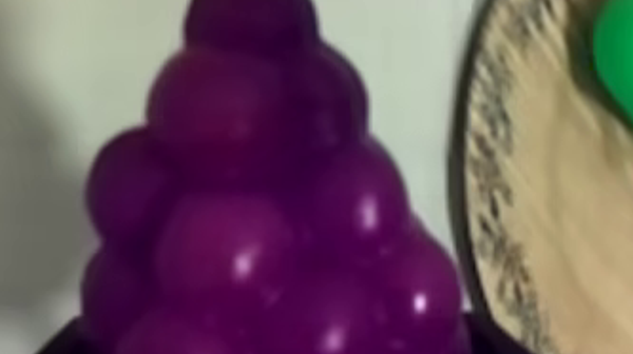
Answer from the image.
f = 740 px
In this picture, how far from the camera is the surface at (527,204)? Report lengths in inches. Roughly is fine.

14 inches.

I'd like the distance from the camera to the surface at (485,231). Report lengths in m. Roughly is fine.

0.35 meters.

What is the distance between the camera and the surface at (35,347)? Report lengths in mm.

306 millimeters.

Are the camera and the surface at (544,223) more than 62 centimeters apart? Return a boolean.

False

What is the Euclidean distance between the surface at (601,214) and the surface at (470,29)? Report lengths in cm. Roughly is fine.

12 centimeters.

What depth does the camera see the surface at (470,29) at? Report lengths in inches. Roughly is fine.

14 inches.

